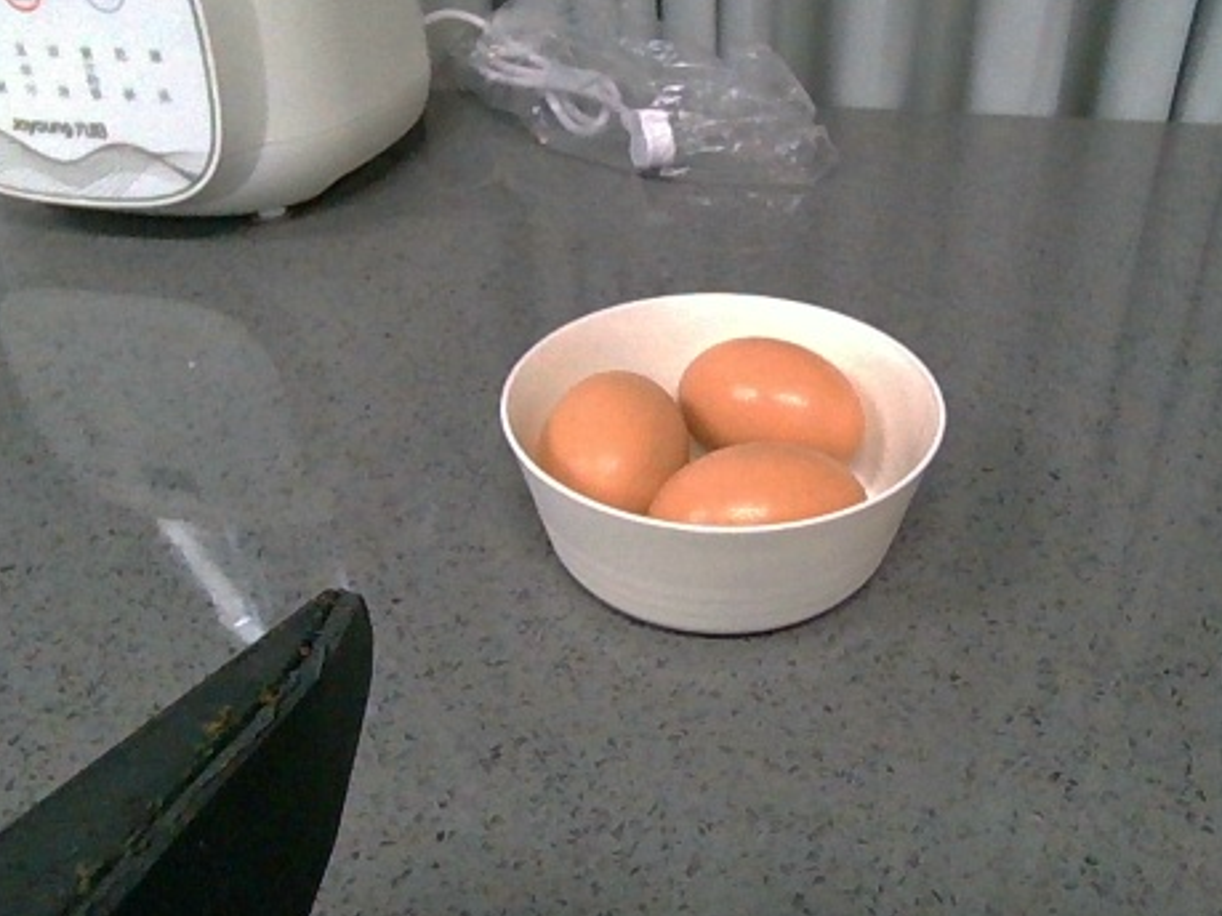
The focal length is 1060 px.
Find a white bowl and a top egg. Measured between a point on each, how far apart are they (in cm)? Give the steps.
White bowl: pixel (669, 573), depth ~ 25.3 cm
Top egg: pixel (757, 387), depth ~ 30.6 cm
Offset across the image ~ 5.0 cm
Depth offset = 30.6 - 25.3 = 5.3 cm
Straight-line distance = sqrt(offset across the image**2 + depth offset**2) = sqrt(5.0**2 + 5.3**2) = 7.3 cm
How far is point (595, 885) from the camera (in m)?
0.214
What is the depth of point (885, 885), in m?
0.215
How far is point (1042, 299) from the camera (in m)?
0.452
